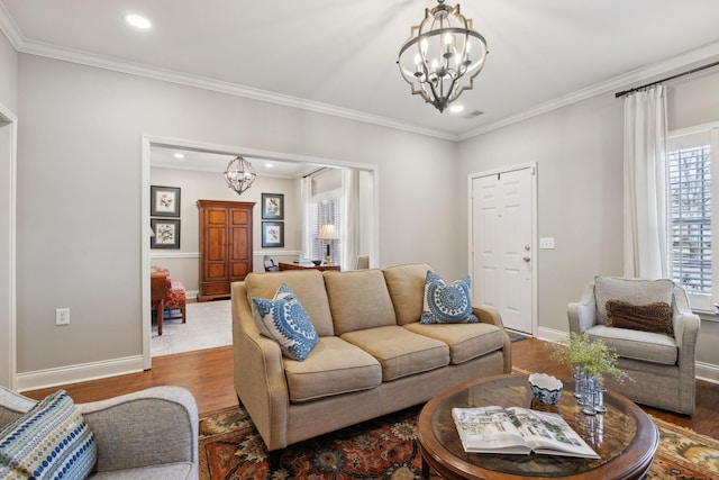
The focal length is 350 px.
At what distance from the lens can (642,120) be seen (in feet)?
10.1

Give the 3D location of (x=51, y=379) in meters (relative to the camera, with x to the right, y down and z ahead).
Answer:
(-2.47, 1.12, 2.78)

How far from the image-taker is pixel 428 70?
203cm

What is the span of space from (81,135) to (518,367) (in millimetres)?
4237

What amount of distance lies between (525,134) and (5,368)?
5321mm

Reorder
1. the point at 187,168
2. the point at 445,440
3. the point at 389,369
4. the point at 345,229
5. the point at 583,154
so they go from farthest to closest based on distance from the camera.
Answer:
1. the point at 187,168
2. the point at 345,229
3. the point at 583,154
4. the point at 389,369
5. the point at 445,440

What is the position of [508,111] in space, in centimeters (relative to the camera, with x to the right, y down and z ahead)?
(178, -153, 414)

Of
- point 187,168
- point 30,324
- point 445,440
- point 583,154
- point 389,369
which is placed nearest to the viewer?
point 445,440

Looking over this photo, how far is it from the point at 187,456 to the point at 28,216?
2721mm

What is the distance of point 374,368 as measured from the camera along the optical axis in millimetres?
1945

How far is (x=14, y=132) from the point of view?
2572mm

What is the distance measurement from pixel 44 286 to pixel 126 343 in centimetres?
77

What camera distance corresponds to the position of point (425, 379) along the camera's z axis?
2.19 m

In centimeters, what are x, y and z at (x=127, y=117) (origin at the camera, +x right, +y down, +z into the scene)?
(-203, -107, 303)

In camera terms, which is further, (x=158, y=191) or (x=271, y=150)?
(x=158, y=191)

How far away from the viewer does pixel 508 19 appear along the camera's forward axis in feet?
7.97

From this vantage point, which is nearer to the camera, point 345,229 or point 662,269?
point 662,269

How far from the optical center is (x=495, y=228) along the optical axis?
4539 millimetres

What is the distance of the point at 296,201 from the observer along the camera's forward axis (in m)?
8.08

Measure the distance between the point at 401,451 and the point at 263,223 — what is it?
6.58 metres

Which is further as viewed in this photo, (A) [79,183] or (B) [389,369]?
(A) [79,183]

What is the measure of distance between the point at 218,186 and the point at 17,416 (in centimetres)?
686

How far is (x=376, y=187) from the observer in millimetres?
4367
